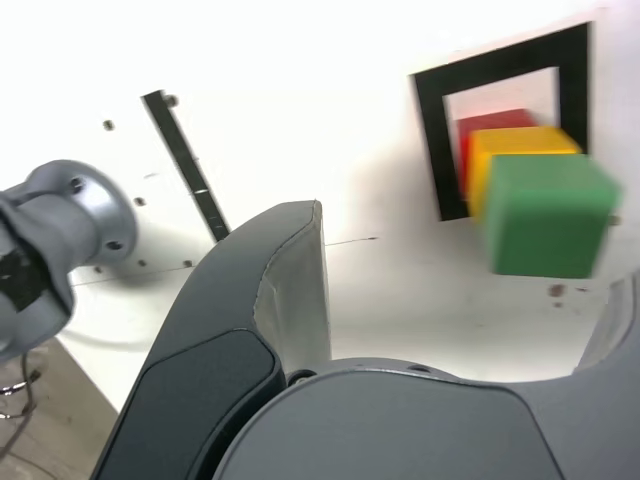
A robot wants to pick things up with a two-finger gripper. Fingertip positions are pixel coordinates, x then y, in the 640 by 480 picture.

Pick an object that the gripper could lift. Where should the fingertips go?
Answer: [[447, 222], [628, 184]]

